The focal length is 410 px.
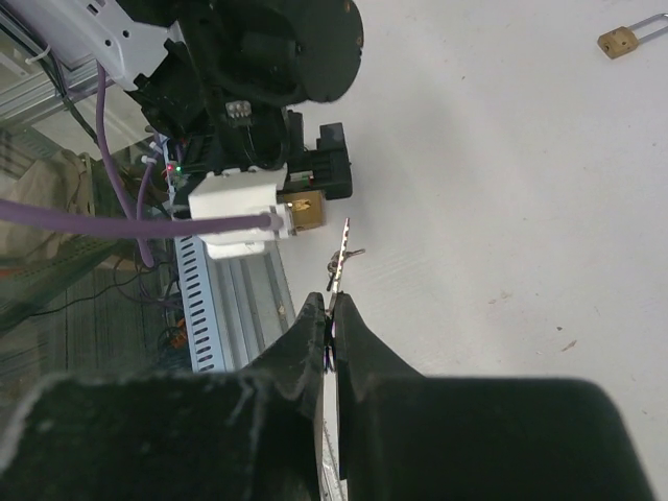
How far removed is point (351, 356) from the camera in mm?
87

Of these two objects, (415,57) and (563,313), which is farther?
(415,57)

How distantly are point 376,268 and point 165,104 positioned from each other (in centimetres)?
27.4

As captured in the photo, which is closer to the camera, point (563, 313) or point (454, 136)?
point (563, 313)

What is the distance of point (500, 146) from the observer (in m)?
0.44

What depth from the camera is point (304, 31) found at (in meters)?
0.20

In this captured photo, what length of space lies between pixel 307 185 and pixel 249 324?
0.20m

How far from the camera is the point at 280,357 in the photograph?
8.6 centimetres

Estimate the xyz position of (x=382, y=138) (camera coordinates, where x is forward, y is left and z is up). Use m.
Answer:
(0.480, -0.055, 0.136)

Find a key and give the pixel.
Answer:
(343, 242)

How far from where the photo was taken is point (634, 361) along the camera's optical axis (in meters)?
0.34

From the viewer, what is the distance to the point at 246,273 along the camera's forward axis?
467 mm

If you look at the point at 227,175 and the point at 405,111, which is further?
the point at 405,111

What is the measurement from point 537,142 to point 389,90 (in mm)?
185

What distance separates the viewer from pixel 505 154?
1.419 ft

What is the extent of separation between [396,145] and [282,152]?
22.6 centimetres

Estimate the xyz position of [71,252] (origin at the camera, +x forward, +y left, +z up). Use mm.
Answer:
(810, 531, 3)

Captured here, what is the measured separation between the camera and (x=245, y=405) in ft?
0.11
